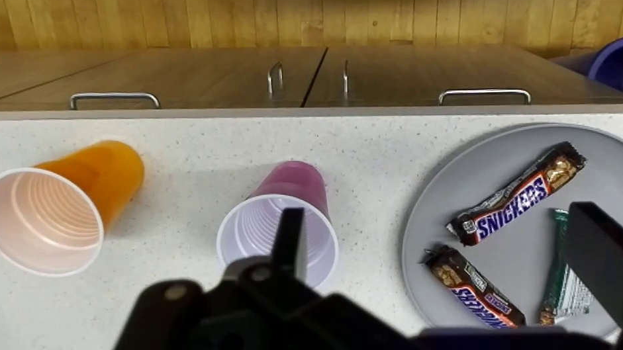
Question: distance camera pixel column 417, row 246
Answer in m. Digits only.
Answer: 0.481

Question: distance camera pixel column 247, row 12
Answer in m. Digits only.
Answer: 1.260

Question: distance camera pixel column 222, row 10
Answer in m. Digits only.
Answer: 1.263

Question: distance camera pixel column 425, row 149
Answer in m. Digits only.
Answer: 0.450

